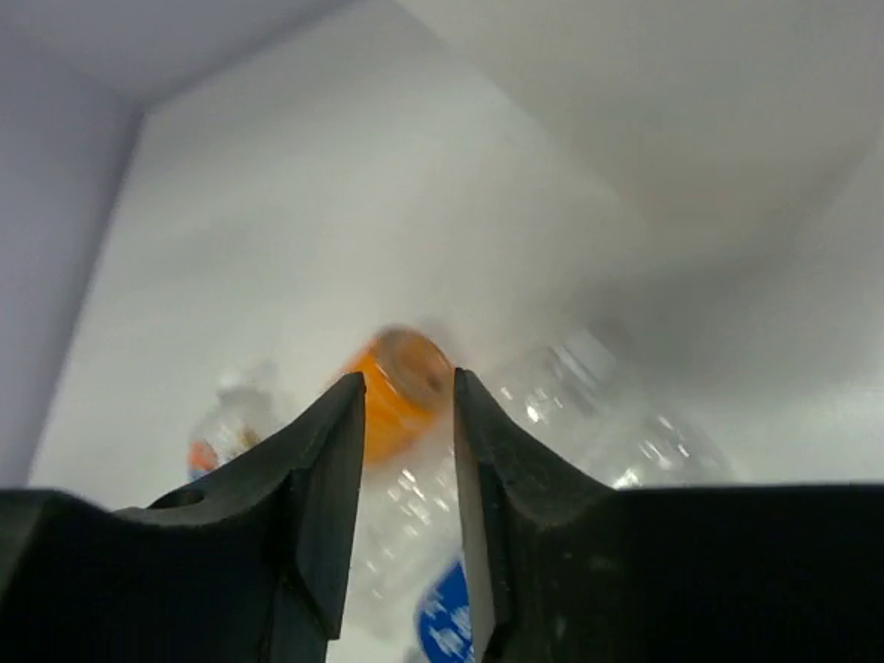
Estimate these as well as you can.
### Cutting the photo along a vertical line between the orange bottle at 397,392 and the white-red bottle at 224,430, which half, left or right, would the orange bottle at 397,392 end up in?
right

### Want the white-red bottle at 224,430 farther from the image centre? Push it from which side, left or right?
right

